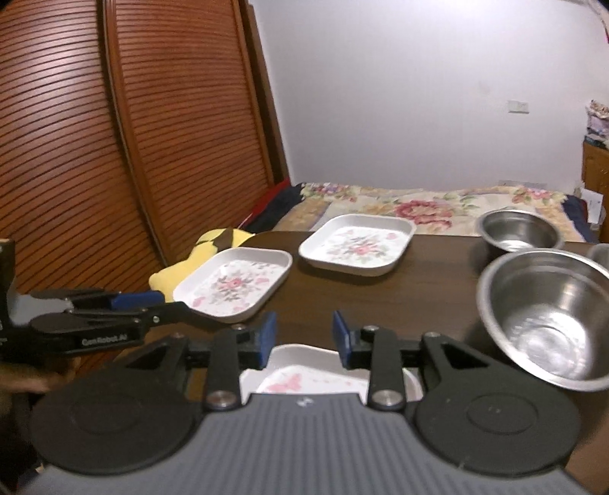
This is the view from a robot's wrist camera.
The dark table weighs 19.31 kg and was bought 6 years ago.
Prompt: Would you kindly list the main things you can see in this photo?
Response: I can see white floral trays, metal bowls, a dark table, a floral bedspread, slatted wooden doors and black grippers.

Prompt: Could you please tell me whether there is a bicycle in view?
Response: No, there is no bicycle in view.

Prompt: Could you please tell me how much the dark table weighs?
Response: The dark table weighs 19.31 kg.

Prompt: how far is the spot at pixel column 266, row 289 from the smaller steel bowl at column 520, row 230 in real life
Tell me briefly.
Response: Close to 14.5 inches.

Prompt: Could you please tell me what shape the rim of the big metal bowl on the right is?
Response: Round

